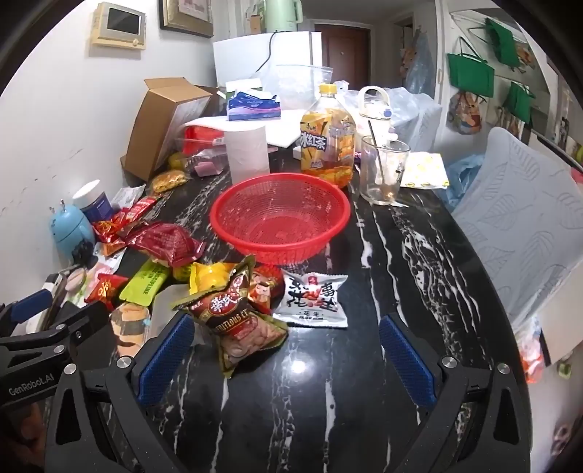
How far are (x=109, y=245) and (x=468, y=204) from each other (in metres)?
0.873

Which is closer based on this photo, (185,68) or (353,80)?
(185,68)

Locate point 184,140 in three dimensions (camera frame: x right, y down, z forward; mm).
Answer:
(-254, -266, 467)

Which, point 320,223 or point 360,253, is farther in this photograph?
point 320,223

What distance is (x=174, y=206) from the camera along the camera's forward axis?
0.412 metres

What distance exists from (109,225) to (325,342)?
1.396 feet

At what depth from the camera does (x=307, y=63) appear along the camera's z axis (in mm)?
766

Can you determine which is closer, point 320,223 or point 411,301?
point 411,301

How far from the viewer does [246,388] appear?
0.578 feet

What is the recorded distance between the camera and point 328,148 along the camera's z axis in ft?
1.129

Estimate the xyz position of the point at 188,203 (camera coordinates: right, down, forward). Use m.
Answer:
(-0.196, -0.091, 0.414)

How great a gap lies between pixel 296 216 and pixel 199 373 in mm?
265

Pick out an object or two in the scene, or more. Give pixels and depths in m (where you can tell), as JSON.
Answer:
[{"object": "black marbled table", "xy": [383, 255], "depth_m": 0.288}, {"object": "glossy table", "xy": [299, 366], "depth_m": 0.191}, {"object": "red basket", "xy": [281, 218], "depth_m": 0.355}, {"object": "glass", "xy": [383, 171]}]

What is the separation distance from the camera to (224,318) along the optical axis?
167mm

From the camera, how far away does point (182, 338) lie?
0.095m

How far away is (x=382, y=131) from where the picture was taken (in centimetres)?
44.8

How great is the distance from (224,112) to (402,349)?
2.919 ft

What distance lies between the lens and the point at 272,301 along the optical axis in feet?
0.814
